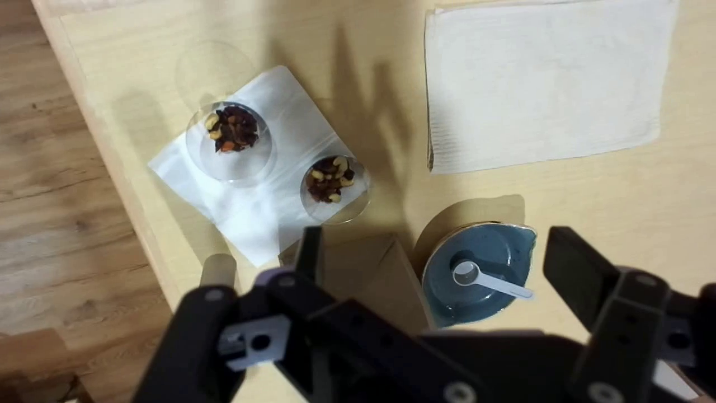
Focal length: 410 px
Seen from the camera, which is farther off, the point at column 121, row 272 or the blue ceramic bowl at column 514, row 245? Between the point at column 121, row 272 and the blue ceramic bowl at column 514, row 245, the more distant from the lens is the point at column 121, row 272.
